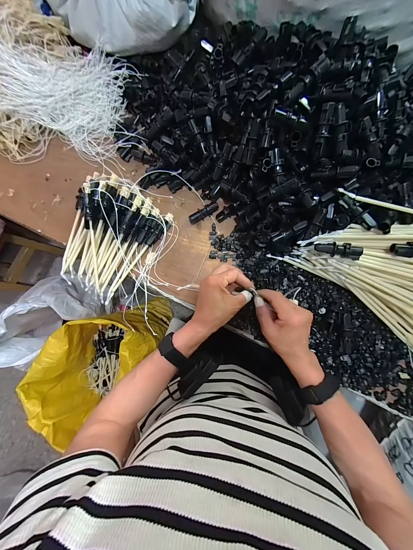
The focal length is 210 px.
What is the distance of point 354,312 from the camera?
39.3cm

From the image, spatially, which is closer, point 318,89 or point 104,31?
point 318,89

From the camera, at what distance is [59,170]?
49.9 cm

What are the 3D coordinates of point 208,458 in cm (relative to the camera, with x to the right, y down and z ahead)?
(0.1, 16.5, 19.0)

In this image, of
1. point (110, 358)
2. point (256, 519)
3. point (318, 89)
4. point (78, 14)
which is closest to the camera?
point (256, 519)

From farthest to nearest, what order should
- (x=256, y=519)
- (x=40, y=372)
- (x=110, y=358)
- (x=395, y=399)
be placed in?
(x=110, y=358)
(x=40, y=372)
(x=395, y=399)
(x=256, y=519)

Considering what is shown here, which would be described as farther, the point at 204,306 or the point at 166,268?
the point at 166,268

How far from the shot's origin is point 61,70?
463 millimetres

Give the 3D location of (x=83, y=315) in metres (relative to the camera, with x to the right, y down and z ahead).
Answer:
(-0.430, 0.142, 0.733)

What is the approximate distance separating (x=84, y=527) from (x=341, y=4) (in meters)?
0.643

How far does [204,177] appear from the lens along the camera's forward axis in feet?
1.436

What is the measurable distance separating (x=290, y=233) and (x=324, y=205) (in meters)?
0.071

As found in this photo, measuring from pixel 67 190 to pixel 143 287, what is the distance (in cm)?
30.2

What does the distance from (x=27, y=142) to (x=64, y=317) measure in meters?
0.498

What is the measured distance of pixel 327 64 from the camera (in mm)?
298

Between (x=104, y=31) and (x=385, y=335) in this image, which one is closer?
(x=385, y=335)

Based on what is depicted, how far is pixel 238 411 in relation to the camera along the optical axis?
0.261m

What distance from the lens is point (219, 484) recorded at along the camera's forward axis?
170 millimetres

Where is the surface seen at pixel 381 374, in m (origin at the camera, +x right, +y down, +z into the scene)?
(0.310, 0.176, 0.371)

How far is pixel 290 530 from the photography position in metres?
0.155

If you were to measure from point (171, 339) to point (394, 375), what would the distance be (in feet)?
1.301

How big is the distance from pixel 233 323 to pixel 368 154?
0.366m

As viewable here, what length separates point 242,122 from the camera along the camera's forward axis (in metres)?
0.371
